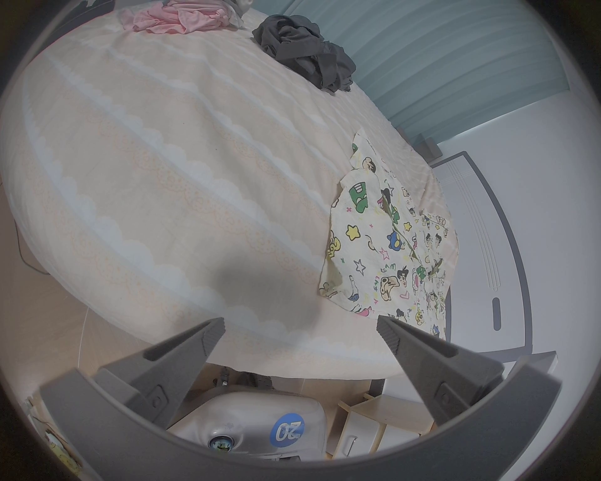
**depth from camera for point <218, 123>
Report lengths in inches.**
5.3 inches.

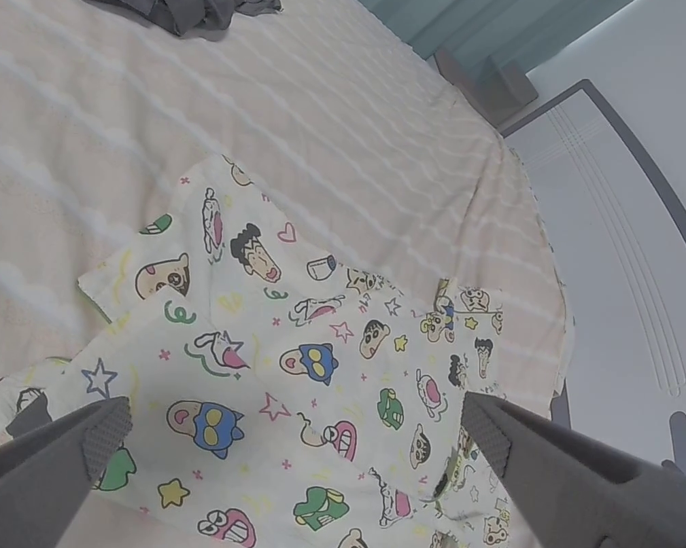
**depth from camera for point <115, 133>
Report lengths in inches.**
10.2 inches.

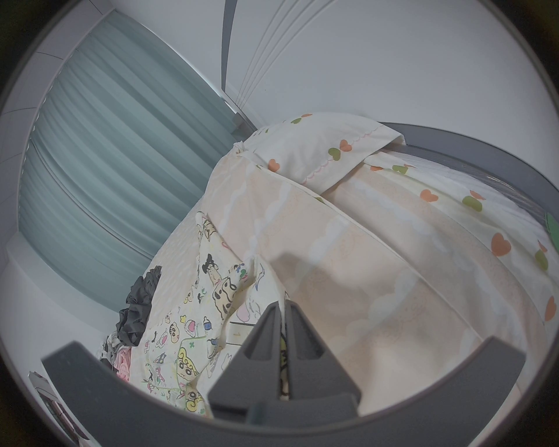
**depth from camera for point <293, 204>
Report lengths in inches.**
6.6 inches.

